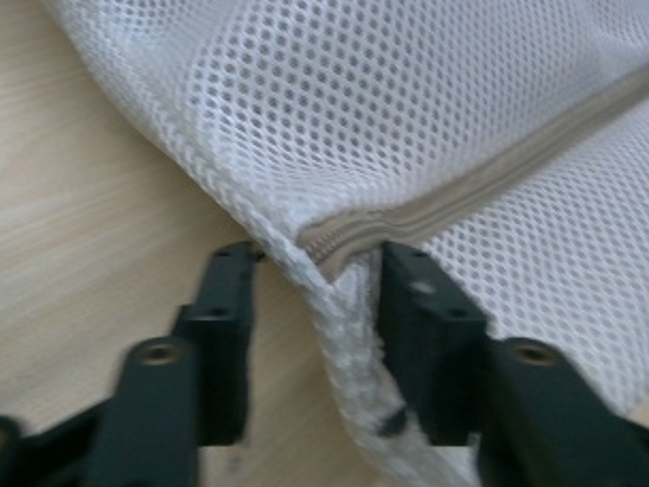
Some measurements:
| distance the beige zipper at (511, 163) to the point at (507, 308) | 0.066 metres |
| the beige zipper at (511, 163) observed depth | 0.203 metres |
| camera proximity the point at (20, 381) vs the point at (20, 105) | the point at (20, 381) |
